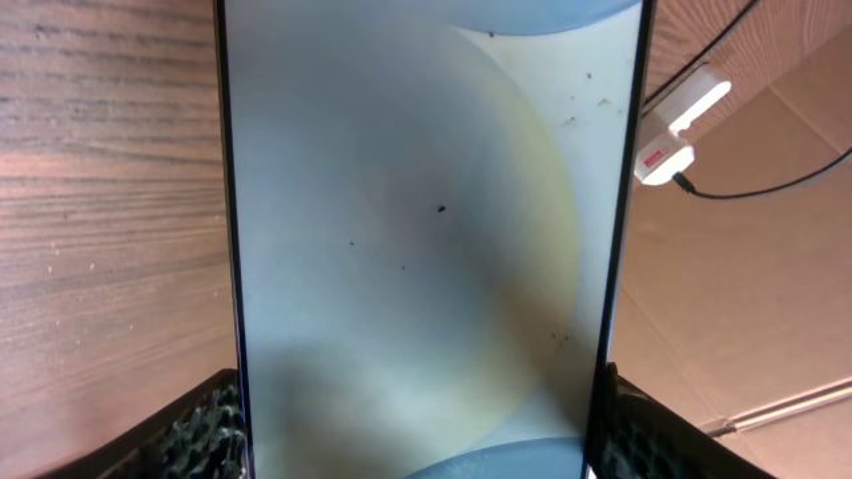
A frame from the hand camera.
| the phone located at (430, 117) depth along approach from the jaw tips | 0.006m. |
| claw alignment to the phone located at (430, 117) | Right 0.002m, up 0.058m. |
